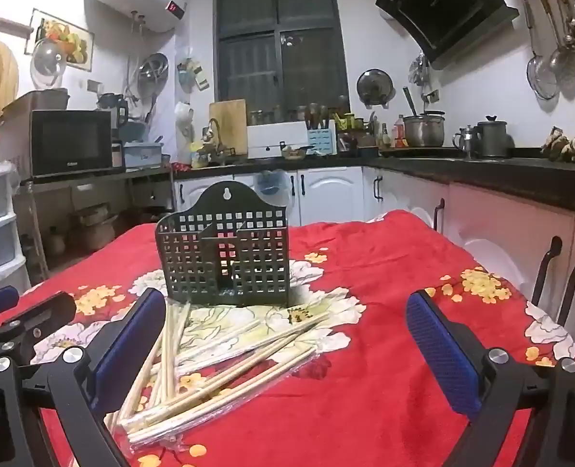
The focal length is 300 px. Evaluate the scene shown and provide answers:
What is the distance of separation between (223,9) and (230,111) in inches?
45.20

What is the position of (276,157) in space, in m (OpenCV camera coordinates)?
(-0.089, -0.602, 2.310)

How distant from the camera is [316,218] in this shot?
188.1 cm

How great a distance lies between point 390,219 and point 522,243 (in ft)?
1.29

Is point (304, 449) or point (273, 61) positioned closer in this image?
point (304, 449)

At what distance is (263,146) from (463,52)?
5.497ft

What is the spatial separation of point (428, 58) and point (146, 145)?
6.014 ft

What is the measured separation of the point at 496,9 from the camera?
0.66 m

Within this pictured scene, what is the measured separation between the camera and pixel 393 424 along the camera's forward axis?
0.567 feet

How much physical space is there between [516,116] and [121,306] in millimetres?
1404

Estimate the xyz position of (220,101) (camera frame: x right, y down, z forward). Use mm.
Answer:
(-574, -1119, 2297)

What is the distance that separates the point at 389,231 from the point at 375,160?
0.84 m

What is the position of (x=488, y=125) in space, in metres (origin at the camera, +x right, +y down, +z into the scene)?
(0.817, -0.419, 0.937)

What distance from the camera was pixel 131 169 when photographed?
1.50 metres

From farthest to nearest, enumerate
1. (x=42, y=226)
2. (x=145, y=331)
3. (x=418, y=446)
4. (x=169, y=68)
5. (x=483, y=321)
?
(x=169, y=68), (x=42, y=226), (x=483, y=321), (x=418, y=446), (x=145, y=331)

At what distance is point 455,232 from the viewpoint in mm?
578

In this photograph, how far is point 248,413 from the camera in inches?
7.91

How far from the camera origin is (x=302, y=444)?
0.17 m

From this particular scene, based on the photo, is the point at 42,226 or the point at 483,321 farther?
the point at 42,226

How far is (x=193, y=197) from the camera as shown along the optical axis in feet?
6.33

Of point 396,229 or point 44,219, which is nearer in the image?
point 396,229

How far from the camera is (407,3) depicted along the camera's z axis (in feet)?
3.78

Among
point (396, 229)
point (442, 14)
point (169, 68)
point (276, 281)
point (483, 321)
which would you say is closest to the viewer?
point (483, 321)
